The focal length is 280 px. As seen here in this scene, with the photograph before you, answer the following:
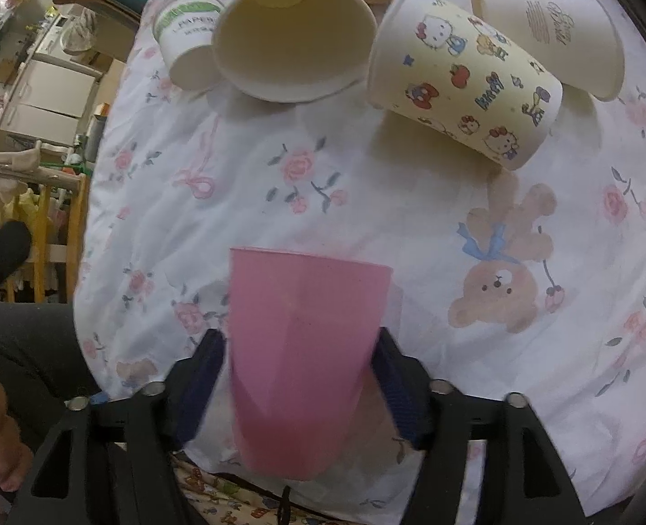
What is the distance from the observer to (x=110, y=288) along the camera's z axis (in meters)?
0.201

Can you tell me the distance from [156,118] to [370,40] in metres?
0.207

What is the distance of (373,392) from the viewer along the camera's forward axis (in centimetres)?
12.2

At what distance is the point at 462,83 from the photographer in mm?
74

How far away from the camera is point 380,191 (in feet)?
0.447

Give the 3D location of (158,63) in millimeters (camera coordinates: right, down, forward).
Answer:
(-175, -222, 208)

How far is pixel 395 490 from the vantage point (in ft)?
0.355

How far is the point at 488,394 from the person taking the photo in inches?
3.99

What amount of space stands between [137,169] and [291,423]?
0.244 meters

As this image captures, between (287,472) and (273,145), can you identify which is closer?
(287,472)

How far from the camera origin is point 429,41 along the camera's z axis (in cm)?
6.9

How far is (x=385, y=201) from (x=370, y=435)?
116 mm

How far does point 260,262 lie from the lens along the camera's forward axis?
9.0 centimetres

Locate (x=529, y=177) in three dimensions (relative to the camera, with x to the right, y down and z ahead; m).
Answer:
(0.103, -0.041, 0.105)

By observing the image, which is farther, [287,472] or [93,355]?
[93,355]

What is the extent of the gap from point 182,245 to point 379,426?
168mm

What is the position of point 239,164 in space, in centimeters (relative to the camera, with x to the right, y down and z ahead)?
(-5.3, -6.4, 16.8)

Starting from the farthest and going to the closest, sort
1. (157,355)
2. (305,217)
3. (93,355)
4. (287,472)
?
(93,355) → (157,355) → (305,217) → (287,472)

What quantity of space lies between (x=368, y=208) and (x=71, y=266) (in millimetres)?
1570

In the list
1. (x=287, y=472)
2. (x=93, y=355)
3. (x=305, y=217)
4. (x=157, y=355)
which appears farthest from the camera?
(x=93, y=355)

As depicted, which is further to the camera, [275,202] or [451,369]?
[275,202]

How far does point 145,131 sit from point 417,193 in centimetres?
24.7

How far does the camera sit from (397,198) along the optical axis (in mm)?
132
